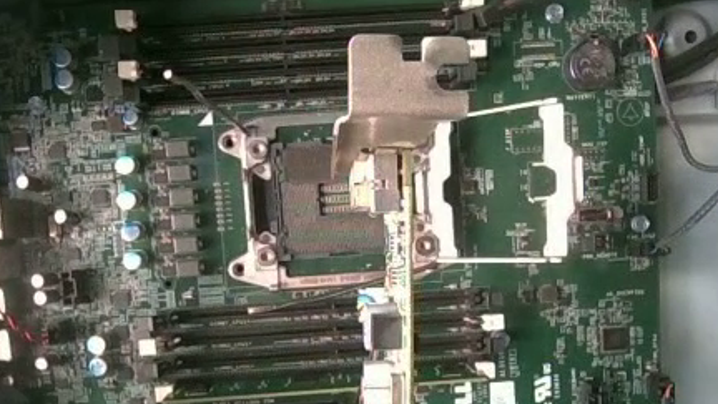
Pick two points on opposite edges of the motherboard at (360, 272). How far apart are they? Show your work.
True span ~ 28.7 cm
Endpoints: (9, 290), (652, 258)
Span in the image = sqrt((652 - 9)**2 + (290 - 258)**2) = 644 px
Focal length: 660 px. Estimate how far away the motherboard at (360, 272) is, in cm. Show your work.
Distance = focal length * true span / span in the image = 660 * 28.7 / 644 = 29.4 cm
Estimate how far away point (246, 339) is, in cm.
29.2
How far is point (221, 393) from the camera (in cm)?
29.4
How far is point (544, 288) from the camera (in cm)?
29.5
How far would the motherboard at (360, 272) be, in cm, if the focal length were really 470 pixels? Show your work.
Distance = focal length * true span / span in the image = 470 * 28.7 / 644 = 20.9 cm
